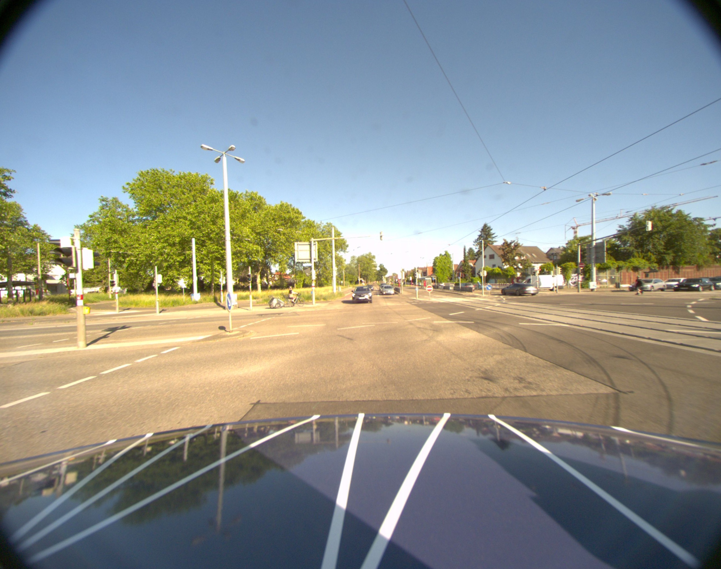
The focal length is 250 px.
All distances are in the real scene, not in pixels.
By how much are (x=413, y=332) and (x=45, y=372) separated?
30.4ft

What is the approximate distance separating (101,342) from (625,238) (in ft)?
233

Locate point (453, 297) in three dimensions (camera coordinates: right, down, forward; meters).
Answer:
(10.24, 1.11, 28.41)

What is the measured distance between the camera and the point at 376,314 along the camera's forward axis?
1474 centimetres

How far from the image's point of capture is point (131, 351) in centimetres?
713

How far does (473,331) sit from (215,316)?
1524 cm

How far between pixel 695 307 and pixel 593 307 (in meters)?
4.23

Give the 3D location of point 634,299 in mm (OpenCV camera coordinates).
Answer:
(20430, 922, 18966)

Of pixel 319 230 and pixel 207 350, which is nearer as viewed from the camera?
pixel 207 350

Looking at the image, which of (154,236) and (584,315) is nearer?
(584,315)

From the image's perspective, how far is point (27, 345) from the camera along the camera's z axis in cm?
846

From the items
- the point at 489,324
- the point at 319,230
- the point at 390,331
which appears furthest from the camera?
the point at 319,230

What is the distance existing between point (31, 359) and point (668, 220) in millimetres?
77887

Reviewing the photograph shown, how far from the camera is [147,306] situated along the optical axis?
1085 inches

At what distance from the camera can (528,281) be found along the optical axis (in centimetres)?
3917

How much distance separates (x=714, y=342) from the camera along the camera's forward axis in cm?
643

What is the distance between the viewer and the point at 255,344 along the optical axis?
757 centimetres

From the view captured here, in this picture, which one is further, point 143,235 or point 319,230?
point 319,230

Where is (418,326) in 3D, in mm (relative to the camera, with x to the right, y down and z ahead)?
(2219, 1544, 9924)

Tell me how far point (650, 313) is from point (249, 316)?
2091cm

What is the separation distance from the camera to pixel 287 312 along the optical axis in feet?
58.5

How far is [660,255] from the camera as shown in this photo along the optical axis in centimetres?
4564

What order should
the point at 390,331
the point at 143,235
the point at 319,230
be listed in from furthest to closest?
the point at 319,230
the point at 143,235
the point at 390,331
